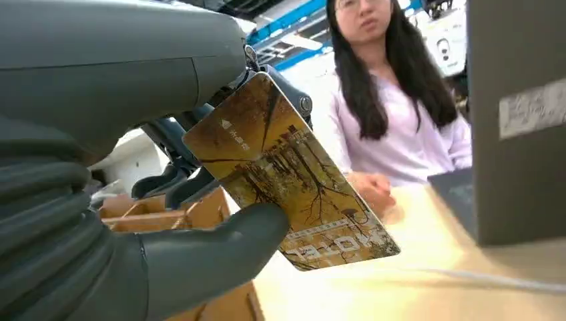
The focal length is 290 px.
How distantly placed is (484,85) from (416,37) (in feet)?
2.034

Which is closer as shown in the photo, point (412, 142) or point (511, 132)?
point (511, 132)

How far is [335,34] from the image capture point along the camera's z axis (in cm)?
69.5

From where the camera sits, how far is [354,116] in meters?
0.689

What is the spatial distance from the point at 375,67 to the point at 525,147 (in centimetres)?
56.9

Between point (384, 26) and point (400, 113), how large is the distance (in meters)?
0.200

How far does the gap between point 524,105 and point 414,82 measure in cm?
57.4

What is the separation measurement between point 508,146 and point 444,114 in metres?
0.563

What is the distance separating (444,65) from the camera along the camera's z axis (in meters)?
1.388

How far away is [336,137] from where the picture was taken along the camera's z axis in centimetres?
70.2

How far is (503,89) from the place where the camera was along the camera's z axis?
15.0 centimetres

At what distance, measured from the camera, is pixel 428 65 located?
67.8 centimetres

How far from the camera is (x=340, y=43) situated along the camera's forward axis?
2.281 ft

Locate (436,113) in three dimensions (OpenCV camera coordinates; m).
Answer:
(0.349, -0.114, 0.669)

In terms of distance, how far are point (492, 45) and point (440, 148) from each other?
597 mm

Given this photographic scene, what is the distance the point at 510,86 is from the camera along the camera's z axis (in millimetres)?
148

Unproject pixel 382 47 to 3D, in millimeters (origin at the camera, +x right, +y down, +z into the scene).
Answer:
(227, -276, 683)

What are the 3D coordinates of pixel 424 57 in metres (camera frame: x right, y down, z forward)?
(0.326, -0.250, 0.678)

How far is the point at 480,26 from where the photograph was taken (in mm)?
134
